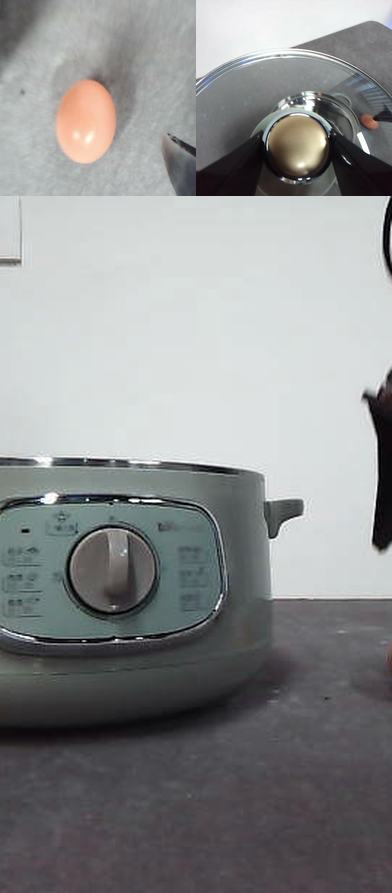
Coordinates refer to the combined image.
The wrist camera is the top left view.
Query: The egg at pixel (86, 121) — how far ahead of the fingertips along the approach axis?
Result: 4.6 centimeters from the fingertips.
